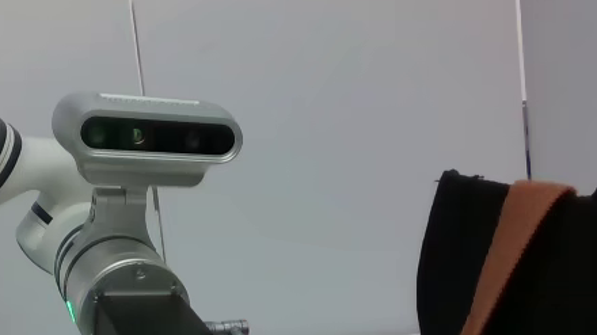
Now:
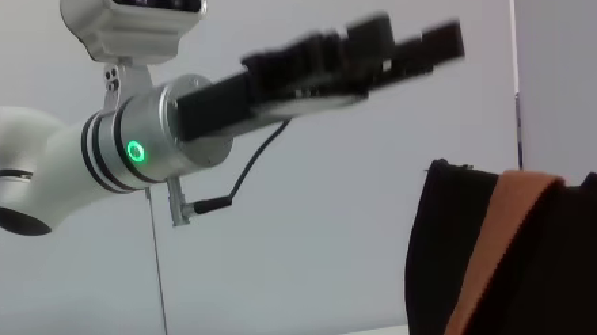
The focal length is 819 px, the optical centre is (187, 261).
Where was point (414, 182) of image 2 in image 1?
[423, 191]
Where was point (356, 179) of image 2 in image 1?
[364, 189]
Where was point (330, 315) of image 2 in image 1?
[340, 325]
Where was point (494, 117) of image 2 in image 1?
[502, 125]
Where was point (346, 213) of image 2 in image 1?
[355, 223]
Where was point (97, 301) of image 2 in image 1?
hidden
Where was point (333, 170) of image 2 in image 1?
[341, 180]
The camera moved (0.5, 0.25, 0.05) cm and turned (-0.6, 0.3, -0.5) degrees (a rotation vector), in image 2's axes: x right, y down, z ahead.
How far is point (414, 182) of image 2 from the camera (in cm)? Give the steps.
Same point in image 1: (423, 191)
Lens distortion: small
With the camera's turn undone = (423, 191) rotated by (0.6, -0.3, 0.5) degrees = (419, 185)
Disparity in x = 419 - 414 = 5 px, too small to triangulate
Depth by eye ≈ 93.9 cm
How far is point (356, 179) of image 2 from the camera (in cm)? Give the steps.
Same point in image 1: (364, 189)
Lens distortion: small
With the camera's turn undone = (364, 189) rotated by (0.6, -0.3, 0.5) degrees = (360, 182)
Disparity in x = 360 - 356 = 4 px, too small to triangulate
Depth by eye ≈ 92.4 cm
